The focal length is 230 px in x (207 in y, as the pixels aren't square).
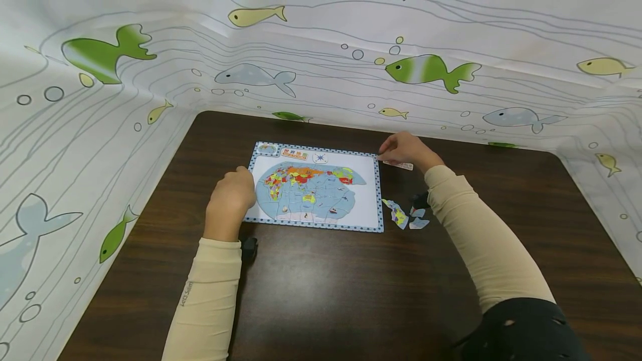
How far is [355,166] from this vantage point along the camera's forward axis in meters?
0.555

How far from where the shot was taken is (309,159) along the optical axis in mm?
552

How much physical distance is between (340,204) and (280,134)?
1.060 ft

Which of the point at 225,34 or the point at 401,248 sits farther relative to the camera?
the point at 401,248

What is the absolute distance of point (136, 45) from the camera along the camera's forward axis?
379 millimetres

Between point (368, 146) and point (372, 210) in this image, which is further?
point (368, 146)

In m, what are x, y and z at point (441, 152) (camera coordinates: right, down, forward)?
(0.319, -0.084, 0.639)

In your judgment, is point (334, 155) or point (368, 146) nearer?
point (334, 155)

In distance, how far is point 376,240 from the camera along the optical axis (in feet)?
1.520

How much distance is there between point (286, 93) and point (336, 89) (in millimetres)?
114

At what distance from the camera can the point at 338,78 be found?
474 mm

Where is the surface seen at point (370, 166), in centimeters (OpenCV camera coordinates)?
(10.8, -3.7, 56.3)

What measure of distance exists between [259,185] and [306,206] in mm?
113

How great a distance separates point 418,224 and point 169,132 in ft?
1.874

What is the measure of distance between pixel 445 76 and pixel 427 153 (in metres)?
0.180

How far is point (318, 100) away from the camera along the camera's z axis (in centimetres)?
53.5

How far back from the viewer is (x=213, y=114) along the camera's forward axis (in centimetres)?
60.6

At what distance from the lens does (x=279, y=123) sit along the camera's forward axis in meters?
0.680

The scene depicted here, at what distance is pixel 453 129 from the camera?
58.8 centimetres

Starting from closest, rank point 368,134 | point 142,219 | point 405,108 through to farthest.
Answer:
point 142,219, point 405,108, point 368,134

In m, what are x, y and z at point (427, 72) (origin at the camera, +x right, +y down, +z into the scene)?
(0.199, -0.233, 0.453)

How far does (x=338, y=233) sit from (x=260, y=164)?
246mm

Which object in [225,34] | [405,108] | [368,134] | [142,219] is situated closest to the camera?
[225,34]
